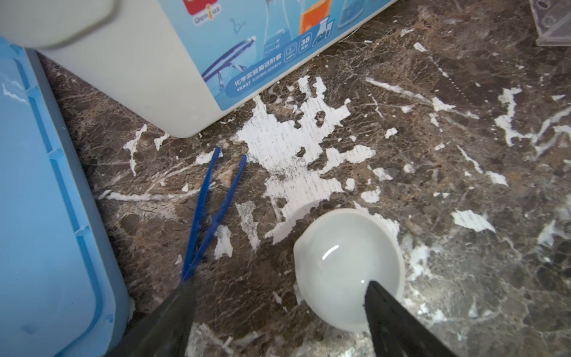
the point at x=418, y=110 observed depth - 16.7 cm
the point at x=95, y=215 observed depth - 15.7 cm
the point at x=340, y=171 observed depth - 16.0 cm
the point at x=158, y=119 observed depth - 13.7 cm
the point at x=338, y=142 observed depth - 16.6 cm
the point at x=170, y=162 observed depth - 17.3 cm
